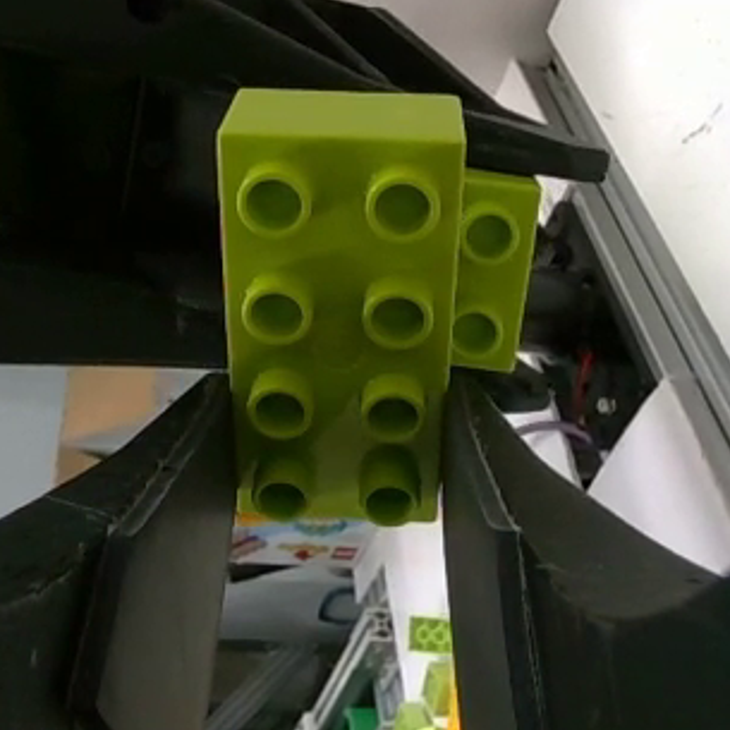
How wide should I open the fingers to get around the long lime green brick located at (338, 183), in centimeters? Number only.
3.1
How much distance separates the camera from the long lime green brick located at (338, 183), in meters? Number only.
0.120
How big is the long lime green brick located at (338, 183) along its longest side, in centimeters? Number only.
6.4
